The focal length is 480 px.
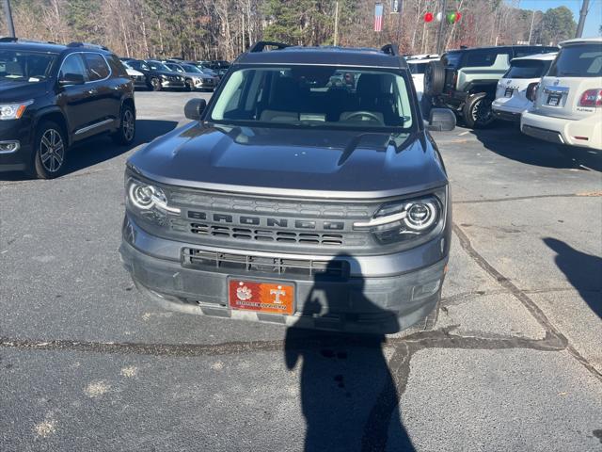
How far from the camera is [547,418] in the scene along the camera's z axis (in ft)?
8.26

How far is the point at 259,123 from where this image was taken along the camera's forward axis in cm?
368

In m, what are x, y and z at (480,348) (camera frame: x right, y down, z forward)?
(1.16, 0.80, 3.12)

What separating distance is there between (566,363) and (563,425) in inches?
24.9

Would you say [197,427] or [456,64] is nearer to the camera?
[197,427]

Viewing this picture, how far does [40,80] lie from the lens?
22.1 feet

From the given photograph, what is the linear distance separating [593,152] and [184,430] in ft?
24.1

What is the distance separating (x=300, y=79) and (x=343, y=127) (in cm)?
70

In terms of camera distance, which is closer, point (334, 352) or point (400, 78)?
point (334, 352)

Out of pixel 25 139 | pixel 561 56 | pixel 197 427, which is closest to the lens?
pixel 197 427

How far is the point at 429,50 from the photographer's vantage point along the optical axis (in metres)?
55.6

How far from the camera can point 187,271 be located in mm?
2582

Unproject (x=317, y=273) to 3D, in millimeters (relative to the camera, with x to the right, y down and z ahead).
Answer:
(85, 246, 2490)

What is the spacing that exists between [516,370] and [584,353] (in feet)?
1.86

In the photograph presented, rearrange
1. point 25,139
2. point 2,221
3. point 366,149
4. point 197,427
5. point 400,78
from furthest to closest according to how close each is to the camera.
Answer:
point 25,139, point 2,221, point 400,78, point 366,149, point 197,427

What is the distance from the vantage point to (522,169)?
8.42m

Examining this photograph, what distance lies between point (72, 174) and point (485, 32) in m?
71.2

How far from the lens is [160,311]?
11.3 feet

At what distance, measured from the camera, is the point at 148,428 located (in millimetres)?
2389

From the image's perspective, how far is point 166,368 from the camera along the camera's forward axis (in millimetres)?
2840

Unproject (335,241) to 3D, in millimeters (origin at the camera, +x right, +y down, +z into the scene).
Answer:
(178, 80, 2498)

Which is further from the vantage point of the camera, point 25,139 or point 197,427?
point 25,139

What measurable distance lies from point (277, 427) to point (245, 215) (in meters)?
1.09
